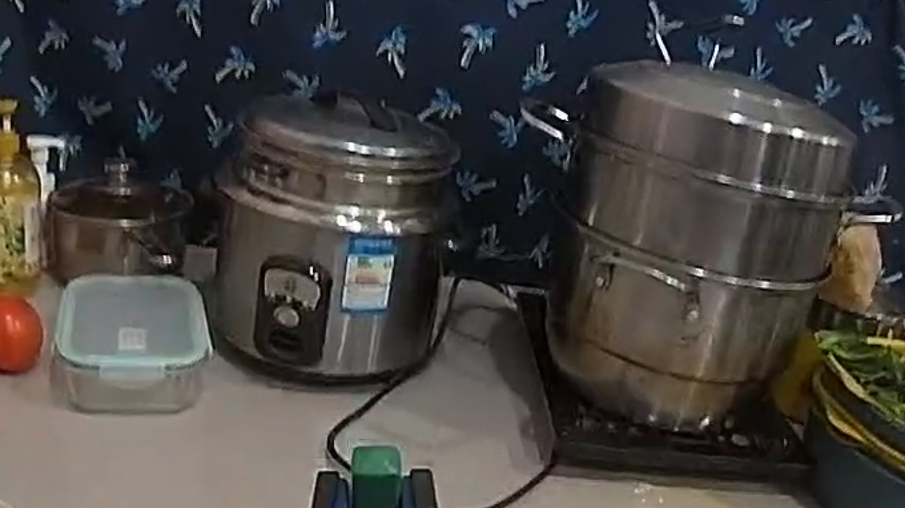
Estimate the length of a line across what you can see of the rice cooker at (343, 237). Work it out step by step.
Real size ≈ 23.1 cm
Edges: (220, 232), (450, 242)
Apparent size = sqrt((450 - 220)^2 + (242 - 232)^2) = 230 px
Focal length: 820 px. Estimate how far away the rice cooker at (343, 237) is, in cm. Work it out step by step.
Distance from the camera = focal length * real size / apparent size = 820 * 23.1 / 230 = 82.4 cm
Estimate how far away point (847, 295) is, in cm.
80.2
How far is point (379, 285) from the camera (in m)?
0.791
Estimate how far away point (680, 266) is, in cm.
67.0
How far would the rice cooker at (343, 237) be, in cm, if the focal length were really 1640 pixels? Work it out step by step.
Distance from the camera = focal length * real size / apparent size = 1640 * 23.1 / 230 = 164.7 cm
